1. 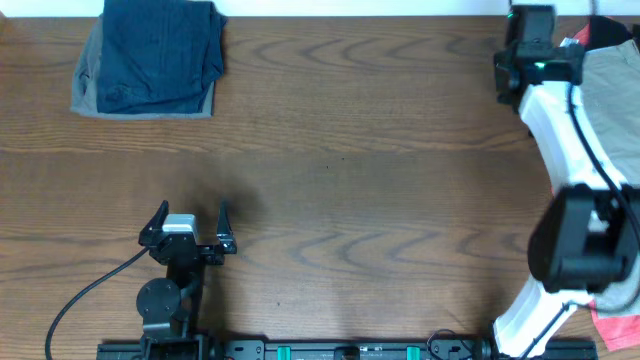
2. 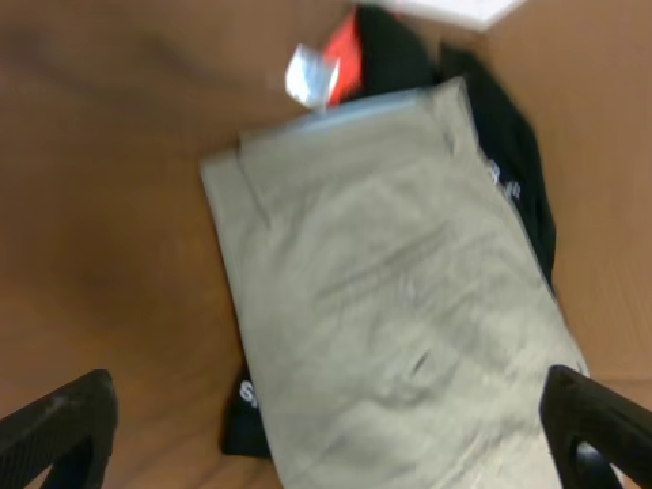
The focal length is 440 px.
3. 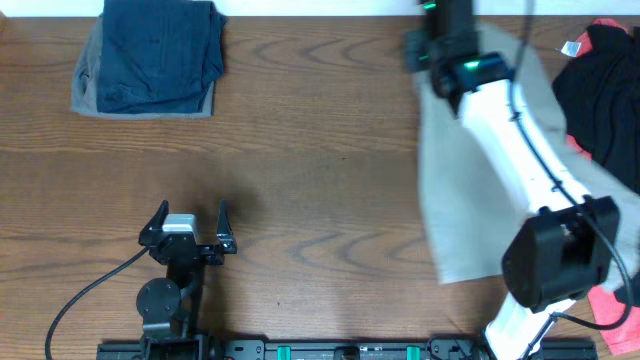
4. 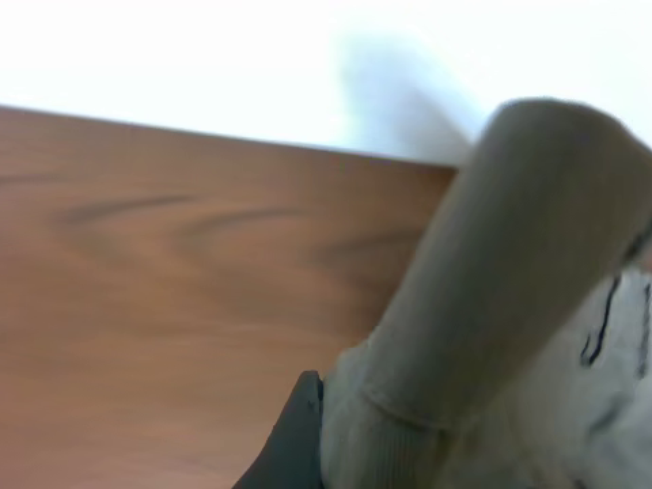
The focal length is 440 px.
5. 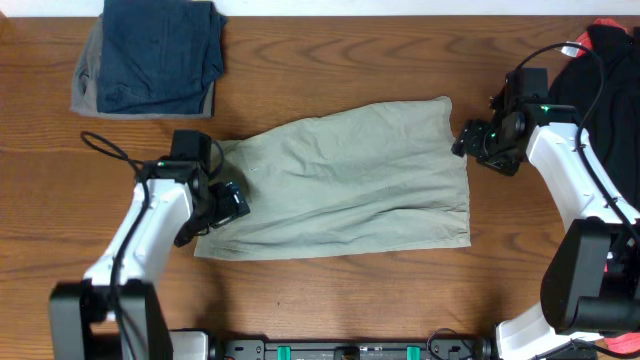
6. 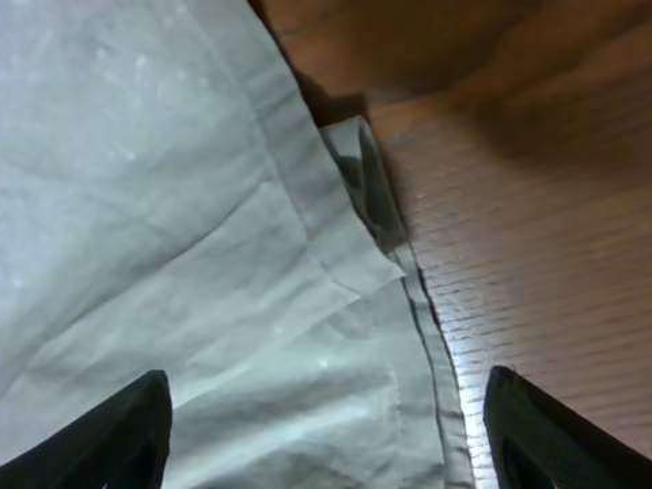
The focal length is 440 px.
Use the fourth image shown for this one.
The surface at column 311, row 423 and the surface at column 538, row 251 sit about 5.4 centimeters from each other.
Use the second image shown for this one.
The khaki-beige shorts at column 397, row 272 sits 31.0 centimeters from the camera.
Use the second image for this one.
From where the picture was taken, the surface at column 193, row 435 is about 23.9 centimeters away.
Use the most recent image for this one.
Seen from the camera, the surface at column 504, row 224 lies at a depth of 15.1 centimeters.
